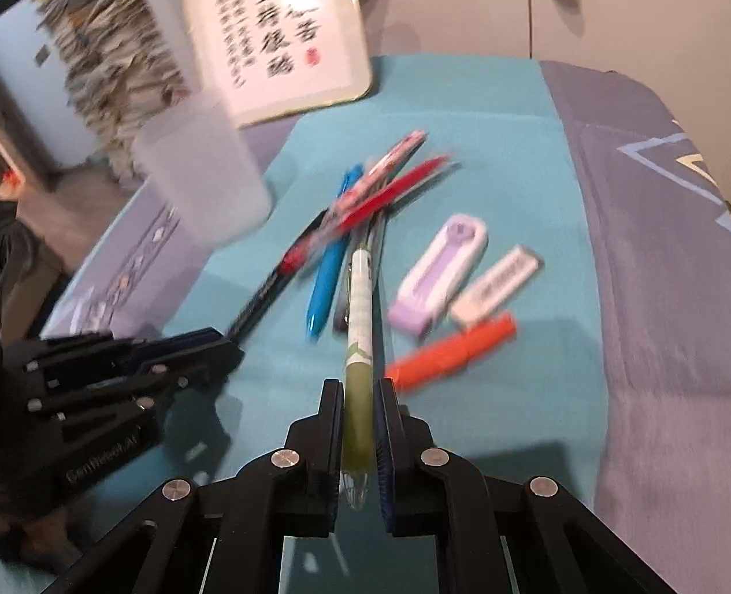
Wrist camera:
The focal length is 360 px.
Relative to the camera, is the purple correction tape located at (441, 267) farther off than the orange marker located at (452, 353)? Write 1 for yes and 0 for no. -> 1
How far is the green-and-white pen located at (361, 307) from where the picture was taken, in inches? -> 6.2
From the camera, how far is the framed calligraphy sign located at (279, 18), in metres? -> 0.283
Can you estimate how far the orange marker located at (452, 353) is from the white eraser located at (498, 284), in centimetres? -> 4.5
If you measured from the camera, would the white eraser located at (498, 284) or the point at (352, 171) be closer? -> white eraser located at (498, 284)
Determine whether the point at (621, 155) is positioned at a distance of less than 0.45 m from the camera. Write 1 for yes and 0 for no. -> 1
